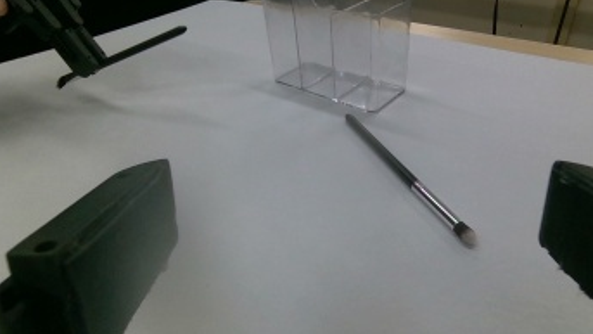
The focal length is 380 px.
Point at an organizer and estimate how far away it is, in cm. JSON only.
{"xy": [337, 12], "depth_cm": 29.5}
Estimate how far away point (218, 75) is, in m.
0.418
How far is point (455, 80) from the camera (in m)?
0.365
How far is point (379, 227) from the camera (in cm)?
22.0
